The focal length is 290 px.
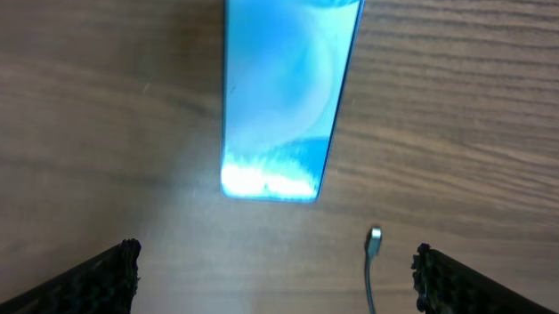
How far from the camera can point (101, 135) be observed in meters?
0.201

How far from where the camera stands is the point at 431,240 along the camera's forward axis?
10.40 inches

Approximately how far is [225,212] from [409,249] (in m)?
0.174

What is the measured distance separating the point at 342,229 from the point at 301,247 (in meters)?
0.042

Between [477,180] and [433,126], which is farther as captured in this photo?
[477,180]

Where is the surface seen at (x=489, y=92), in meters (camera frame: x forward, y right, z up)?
(0.193, 0.142, 0.044)

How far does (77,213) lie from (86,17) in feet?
0.505

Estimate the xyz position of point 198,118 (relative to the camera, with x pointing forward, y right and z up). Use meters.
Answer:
(0.197, -0.055, 0.026)

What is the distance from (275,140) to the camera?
19.8cm

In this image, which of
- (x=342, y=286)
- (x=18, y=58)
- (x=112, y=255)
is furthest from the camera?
(x=342, y=286)

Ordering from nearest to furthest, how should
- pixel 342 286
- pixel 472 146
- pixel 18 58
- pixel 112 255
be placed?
pixel 112 255, pixel 18 58, pixel 472 146, pixel 342 286

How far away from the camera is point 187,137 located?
20.4 centimetres

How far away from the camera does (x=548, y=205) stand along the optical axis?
0.813ft

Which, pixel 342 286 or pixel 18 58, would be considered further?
pixel 342 286

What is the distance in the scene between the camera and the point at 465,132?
20.8 cm

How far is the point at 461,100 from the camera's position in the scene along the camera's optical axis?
196 millimetres

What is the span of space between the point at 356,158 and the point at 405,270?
0.485ft

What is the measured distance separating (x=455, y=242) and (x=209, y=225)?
0.226m

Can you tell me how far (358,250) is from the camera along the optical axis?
26.7 centimetres

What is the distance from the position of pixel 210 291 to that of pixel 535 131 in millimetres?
312

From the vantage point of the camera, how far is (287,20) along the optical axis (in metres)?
0.160

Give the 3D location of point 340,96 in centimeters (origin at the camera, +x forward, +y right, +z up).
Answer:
(18.4, 3.9, 3.9)
